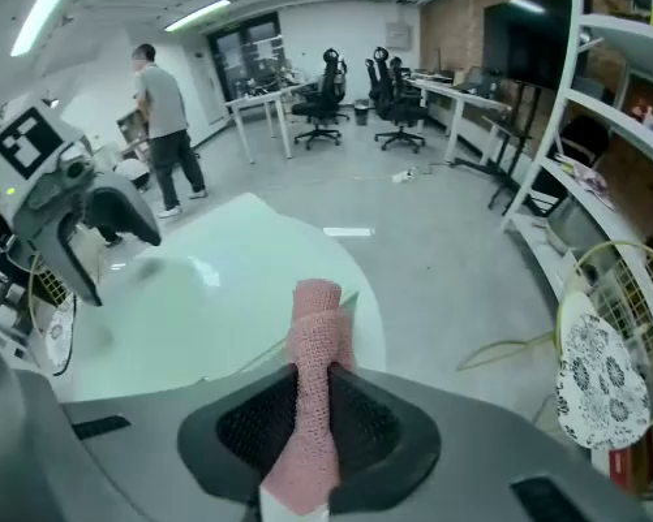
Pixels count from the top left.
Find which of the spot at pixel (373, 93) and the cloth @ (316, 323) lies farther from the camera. The spot at pixel (373, 93) is farther.
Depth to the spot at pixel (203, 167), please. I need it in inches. It's about 96.4 in away.
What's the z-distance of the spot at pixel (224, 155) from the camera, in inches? The depth is 103.1 in.
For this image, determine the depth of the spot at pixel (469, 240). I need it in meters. 1.163 m or so.
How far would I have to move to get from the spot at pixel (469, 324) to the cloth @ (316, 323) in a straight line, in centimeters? It's about 104.9 cm.
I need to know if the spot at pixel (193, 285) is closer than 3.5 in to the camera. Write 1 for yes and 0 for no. 0
